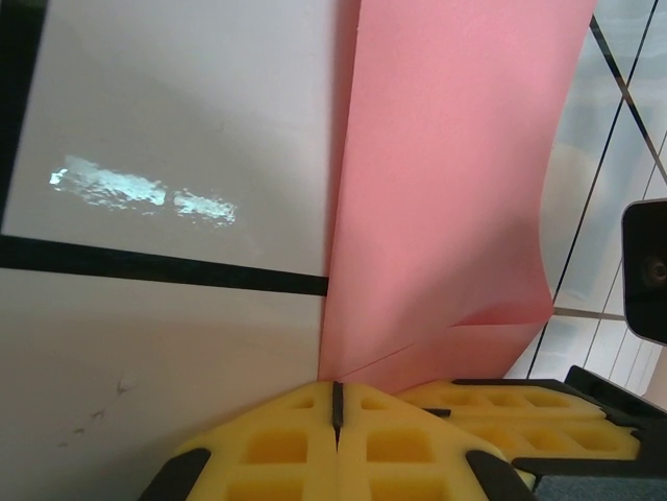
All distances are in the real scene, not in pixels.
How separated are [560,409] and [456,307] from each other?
37 millimetres

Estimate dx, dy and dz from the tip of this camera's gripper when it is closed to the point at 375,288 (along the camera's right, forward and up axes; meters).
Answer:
(0.009, 0.001, 0.026)

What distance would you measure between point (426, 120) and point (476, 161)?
0.025 m

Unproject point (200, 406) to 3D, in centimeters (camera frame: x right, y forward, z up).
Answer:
(-2.3, 7.2, -2.7)

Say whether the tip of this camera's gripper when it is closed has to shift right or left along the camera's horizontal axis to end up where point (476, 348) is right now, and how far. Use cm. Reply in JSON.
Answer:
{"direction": "right", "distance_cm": 4.5}

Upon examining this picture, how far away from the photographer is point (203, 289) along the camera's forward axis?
6.6cm

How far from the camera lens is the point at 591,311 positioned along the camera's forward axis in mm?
235

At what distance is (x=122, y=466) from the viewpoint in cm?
6.5

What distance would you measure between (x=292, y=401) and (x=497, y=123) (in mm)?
87

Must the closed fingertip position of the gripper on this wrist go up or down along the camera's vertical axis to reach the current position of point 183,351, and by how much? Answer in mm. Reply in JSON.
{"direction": "up", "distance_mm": 18}

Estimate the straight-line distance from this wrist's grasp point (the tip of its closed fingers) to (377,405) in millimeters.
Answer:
17

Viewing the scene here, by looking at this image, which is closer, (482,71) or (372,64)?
(372,64)

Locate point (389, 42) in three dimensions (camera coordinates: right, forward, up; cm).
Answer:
(1.1, 7.7, 4.0)

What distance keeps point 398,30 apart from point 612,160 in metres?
0.162

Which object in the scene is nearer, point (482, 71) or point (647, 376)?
point (482, 71)

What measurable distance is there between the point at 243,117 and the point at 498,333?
0.111m

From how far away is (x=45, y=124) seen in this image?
0.154ft

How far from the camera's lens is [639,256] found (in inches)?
4.83

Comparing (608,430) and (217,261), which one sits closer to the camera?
(217,261)

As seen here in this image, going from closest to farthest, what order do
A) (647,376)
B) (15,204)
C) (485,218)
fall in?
(15,204), (485,218), (647,376)

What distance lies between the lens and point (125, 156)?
0.054m

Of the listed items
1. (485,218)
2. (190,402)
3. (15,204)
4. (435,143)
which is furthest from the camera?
(485,218)

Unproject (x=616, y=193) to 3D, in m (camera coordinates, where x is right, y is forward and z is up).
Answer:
(0.145, 0.207, 0.030)

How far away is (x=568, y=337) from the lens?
0.715ft

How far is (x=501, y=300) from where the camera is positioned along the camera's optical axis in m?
0.137

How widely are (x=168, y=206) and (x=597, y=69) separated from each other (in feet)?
0.537

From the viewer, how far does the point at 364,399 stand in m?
0.082
